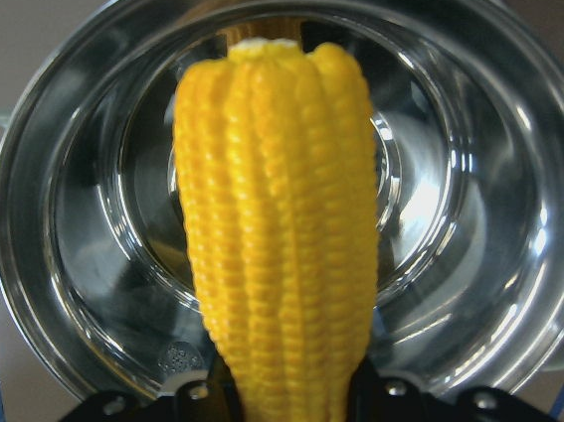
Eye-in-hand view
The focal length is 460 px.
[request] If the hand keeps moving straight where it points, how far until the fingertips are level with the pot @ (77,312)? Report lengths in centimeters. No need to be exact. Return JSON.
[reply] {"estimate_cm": 5}
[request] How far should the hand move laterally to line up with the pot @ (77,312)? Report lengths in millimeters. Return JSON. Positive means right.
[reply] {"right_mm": -91}
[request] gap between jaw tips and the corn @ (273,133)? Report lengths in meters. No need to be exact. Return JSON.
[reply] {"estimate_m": 0.09}
